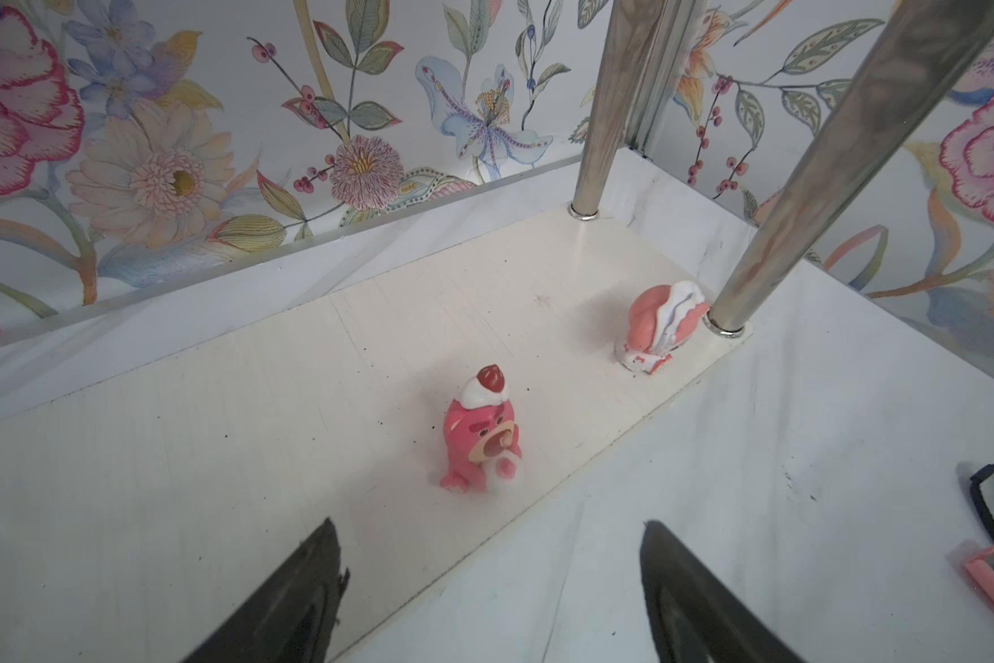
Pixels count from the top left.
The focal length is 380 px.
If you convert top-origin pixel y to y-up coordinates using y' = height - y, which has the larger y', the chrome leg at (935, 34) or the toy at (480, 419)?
The chrome leg
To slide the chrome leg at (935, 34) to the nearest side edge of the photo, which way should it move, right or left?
Right
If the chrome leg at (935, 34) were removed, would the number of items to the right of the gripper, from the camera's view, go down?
Yes
